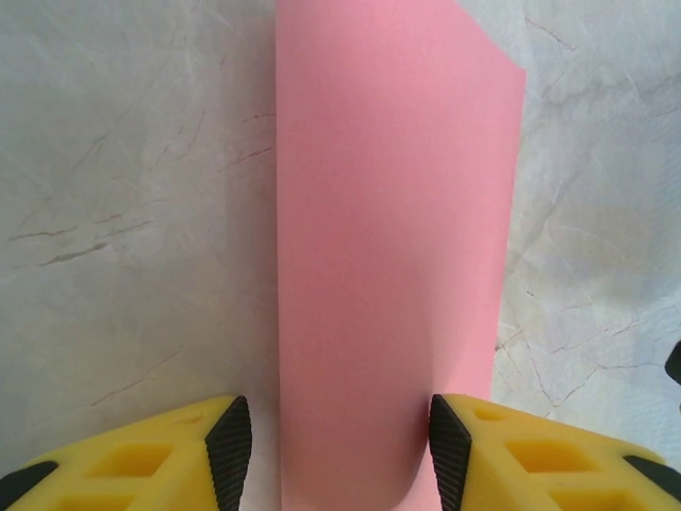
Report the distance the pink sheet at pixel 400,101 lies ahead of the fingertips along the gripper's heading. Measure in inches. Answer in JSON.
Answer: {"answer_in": 1.0}
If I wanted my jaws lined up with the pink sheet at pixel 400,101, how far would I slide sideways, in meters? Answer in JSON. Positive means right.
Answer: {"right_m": 0.013}
